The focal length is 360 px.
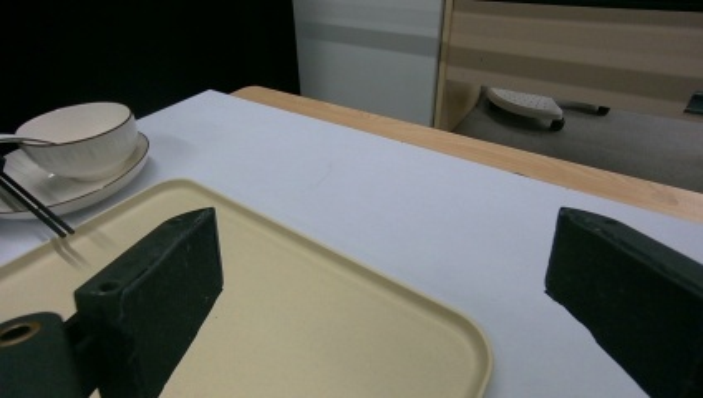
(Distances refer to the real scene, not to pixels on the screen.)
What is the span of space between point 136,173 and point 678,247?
0.538 m

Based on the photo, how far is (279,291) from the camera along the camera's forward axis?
11.30 inches

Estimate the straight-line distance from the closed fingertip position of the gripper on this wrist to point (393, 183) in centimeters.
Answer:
29.6

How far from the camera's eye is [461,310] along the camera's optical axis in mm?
268

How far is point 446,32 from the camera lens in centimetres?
133.5

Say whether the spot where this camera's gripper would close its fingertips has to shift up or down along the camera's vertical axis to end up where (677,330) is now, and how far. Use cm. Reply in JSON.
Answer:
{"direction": "down", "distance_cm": 1.7}

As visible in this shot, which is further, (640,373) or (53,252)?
(53,252)

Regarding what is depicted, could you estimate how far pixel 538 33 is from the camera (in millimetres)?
1184

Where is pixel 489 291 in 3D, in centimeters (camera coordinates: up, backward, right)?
(-7.2, -28.2, 10.9)

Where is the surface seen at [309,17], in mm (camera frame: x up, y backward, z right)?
(801, -1587, -184)

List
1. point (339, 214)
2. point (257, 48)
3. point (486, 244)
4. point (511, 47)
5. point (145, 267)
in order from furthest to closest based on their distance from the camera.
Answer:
point (257, 48) → point (511, 47) → point (339, 214) → point (486, 244) → point (145, 267)

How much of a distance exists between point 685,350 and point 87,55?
1419 mm

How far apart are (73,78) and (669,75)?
1781mm

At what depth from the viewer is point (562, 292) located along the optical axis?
0.296 ft

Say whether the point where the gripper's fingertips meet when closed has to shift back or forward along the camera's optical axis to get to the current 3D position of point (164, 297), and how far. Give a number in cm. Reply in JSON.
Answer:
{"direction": "back", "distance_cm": 4.8}

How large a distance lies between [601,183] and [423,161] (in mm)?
206

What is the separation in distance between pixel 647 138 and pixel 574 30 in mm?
790

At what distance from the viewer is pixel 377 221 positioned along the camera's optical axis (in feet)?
1.156

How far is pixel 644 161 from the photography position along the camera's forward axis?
1.420 m

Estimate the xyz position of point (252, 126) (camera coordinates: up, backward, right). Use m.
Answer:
(0.106, -0.532, -0.145)

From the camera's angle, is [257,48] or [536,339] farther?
[257,48]

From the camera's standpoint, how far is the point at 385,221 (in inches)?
13.85

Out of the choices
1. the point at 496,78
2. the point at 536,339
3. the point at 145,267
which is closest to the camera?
the point at 145,267

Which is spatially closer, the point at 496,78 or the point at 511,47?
the point at 511,47

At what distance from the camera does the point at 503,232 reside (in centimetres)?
33.3

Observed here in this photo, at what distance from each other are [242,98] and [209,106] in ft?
0.256

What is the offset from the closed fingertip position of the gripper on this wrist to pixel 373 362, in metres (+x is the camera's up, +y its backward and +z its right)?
(-0.101, -0.125, 0.006)
